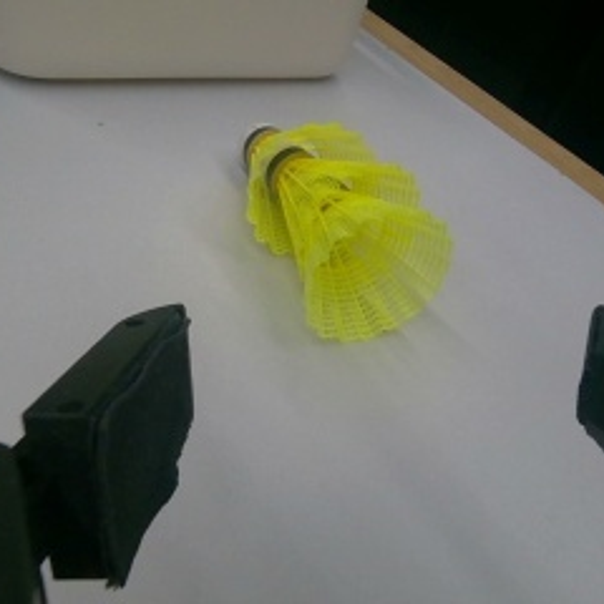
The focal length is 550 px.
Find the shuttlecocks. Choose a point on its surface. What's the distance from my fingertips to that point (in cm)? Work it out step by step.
Where the fingertips would meet: pixel (382, 333), depth: about 11.2 cm
Shuttlecocks: pixel (348, 227), depth: about 20.9 cm
Ahead = object depth - fingertip depth = 20.9 - 11.2 = 9.7 cm
Right of the fingertips: about -0.5 cm
Down from the fingertips: about -3.5 cm
Total distance = sqrt(ahead^2 + right^2 + down^2) = sqrt(9.7^2 + (-0.5)^2 + (-3.5)^2) = 10.3 cm
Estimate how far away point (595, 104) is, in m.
1.36
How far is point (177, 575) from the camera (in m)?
0.15
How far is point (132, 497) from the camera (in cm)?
7.2
